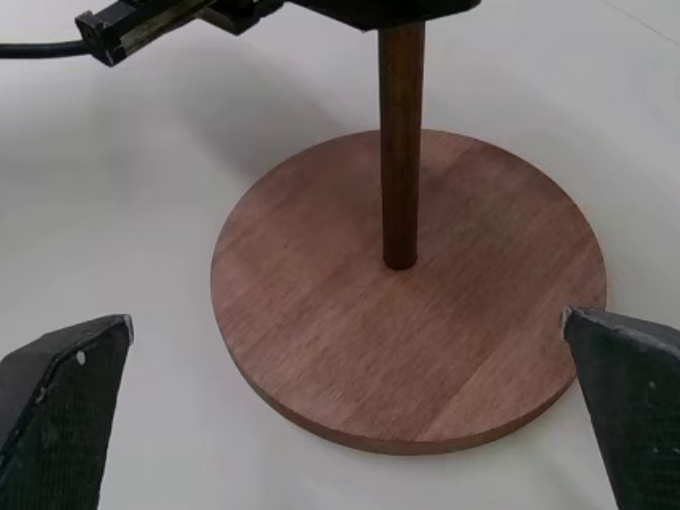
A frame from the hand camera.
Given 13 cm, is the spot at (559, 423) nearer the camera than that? No
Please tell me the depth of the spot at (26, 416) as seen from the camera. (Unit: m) 0.063 m from the camera.
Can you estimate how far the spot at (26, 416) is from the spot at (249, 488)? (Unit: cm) About 14.5 cm apart.
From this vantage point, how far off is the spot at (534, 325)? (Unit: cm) The spot at (534, 325) sits about 21.8 cm away.
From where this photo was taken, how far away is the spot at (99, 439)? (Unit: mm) Somewhere near 84 mm.
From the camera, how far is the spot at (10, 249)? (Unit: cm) Roughly 26.2 cm.
